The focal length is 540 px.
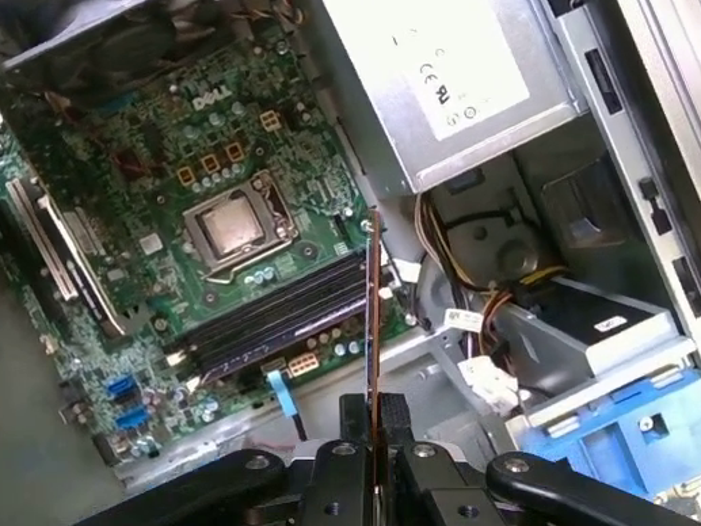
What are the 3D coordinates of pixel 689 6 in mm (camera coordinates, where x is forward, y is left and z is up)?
(206, -130, 98)

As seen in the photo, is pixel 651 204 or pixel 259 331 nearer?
pixel 651 204

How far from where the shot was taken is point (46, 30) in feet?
0.70

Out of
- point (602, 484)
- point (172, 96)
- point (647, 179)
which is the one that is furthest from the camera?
point (172, 96)

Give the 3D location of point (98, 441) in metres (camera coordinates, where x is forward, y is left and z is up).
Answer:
(0.373, 0.179, -0.126)

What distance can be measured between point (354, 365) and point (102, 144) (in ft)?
0.77

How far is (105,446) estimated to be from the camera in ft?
1.23

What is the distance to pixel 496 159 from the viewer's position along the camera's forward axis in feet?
1.24

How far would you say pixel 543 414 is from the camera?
233 millimetres

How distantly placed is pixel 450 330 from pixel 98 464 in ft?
0.87

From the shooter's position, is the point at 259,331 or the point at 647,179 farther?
the point at 259,331

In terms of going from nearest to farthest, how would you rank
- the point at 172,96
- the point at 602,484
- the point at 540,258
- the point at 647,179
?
1. the point at 602,484
2. the point at 647,179
3. the point at 172,96
4. the point at 540,258

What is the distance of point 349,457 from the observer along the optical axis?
0.12m

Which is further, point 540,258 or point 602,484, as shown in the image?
point 540,258

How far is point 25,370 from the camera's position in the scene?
340 mm

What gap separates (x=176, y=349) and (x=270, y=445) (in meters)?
0.11

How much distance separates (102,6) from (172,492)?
0.652ft

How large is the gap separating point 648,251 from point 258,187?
9.19 inches

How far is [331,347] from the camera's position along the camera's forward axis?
1.228 ft

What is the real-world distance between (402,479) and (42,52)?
21.3 cm

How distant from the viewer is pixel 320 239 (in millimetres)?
368

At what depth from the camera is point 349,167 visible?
36.9cm

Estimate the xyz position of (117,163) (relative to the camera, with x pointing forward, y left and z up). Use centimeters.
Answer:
(35.4, 15.8, 6.8)
